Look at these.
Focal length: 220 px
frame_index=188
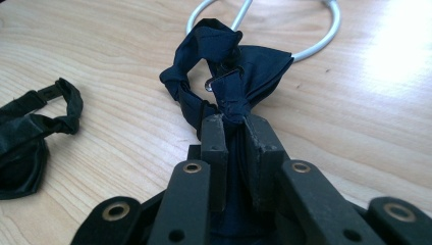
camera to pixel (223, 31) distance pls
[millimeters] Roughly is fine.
108
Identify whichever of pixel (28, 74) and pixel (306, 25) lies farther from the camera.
pixel (28, 74)
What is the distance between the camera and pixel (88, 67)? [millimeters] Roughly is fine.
208
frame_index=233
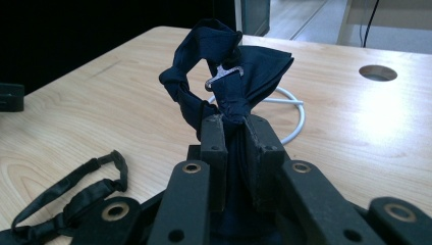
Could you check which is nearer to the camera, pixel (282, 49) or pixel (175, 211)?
pixel (175, 211)
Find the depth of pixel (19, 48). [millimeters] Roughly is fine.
853
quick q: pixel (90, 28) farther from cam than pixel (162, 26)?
yep
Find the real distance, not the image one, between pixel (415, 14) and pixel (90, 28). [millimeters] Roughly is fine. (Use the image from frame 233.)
1621
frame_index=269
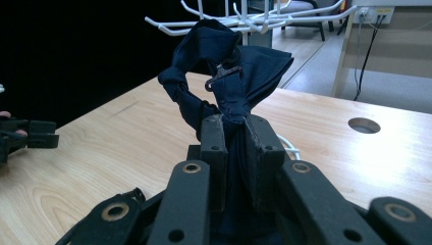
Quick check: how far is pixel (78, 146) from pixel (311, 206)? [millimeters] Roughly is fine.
465
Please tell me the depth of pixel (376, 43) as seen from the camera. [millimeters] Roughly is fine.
1213
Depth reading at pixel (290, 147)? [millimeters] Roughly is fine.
357
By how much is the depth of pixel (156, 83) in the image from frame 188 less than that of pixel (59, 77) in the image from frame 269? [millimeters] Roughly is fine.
812
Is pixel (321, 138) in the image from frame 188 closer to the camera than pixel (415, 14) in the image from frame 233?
yep
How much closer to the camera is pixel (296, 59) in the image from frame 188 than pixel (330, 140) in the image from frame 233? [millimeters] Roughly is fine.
87
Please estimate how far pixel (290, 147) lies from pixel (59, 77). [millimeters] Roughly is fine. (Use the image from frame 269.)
1067
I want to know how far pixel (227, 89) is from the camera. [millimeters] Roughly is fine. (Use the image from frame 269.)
105
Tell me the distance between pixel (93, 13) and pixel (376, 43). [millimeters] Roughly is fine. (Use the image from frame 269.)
1491
